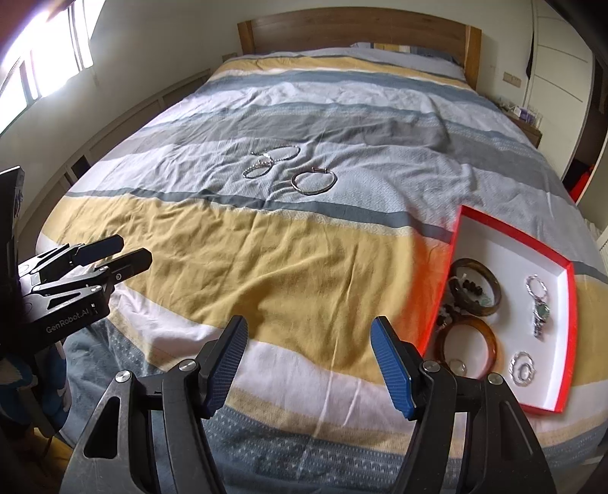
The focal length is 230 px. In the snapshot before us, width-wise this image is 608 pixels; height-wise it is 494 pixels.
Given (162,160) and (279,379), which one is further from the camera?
(162,160)

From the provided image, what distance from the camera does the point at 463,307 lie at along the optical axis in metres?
0.197

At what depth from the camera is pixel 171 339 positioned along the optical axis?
0.205m

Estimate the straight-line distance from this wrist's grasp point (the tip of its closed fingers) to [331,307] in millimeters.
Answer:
100

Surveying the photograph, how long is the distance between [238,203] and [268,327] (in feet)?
0.656

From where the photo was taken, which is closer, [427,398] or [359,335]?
[427,398]

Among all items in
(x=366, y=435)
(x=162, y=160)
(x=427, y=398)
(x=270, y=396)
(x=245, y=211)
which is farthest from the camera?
(x=162, y=160)

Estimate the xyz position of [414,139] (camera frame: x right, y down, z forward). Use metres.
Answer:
(0.213, -0.242, 0.396)

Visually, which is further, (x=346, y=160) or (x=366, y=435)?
(x=346, y=160)

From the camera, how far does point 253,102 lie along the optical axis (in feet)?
2.135

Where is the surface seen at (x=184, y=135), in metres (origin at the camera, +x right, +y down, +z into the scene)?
(-0.364, -0.361, 0.548)

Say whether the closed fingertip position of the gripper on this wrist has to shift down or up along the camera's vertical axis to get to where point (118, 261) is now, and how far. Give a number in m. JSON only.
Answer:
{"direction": "up", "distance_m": 0.035}

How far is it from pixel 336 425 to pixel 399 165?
363mm

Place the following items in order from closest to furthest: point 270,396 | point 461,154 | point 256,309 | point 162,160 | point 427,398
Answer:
point 427,398
point 270,396
point 256,309
point 461,154
point 162,160

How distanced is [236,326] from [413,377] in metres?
0.080

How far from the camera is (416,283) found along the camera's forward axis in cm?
22.7

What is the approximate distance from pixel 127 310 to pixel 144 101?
183.2 cm

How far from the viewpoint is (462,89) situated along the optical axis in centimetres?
76.0

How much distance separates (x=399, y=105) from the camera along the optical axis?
531mm

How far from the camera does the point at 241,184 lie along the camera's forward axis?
1.189ft

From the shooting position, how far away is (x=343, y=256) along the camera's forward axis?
0.853 ft

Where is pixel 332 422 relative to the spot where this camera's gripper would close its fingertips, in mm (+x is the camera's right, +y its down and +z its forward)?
(18, 99, 30)

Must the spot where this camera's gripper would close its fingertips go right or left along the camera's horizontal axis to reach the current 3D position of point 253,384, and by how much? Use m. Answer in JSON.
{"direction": "left", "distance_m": 0.051}

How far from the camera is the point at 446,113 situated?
0.514 metres

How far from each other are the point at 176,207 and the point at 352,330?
0.337m

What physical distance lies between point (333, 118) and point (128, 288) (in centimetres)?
54.2

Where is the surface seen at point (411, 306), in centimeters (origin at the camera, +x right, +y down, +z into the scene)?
(10.2, 4.7, 21.6)
